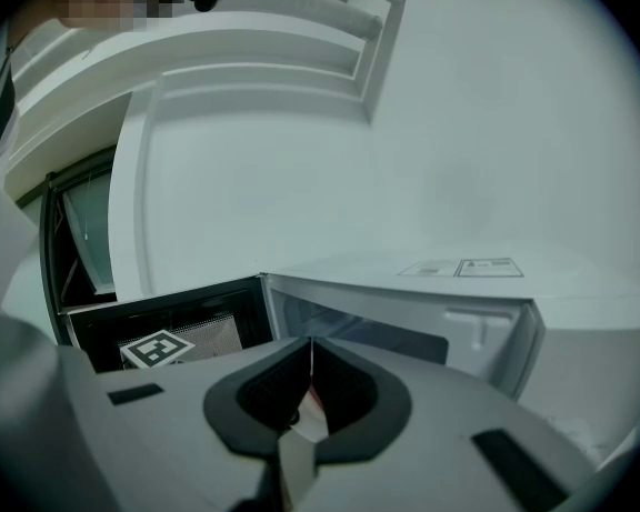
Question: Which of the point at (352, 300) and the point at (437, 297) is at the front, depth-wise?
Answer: the point at (437, 297)

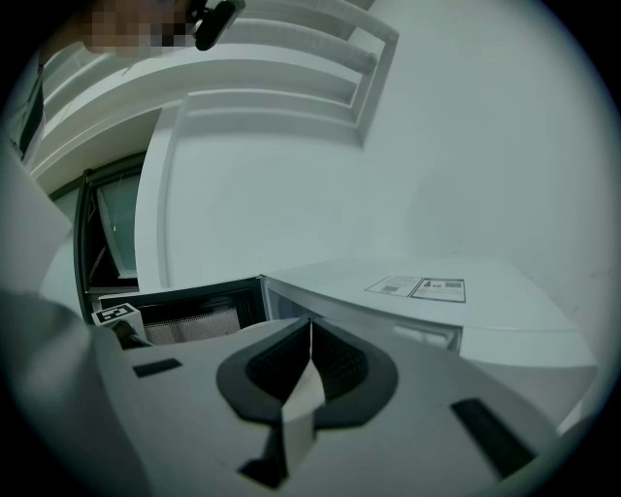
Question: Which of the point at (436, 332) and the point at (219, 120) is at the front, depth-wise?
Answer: the point at (436, 332)

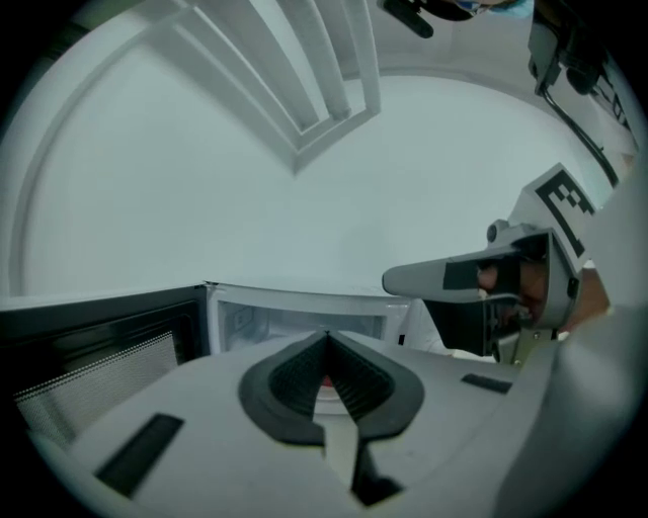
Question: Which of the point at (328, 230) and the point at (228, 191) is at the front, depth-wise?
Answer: the point at (228, 191)

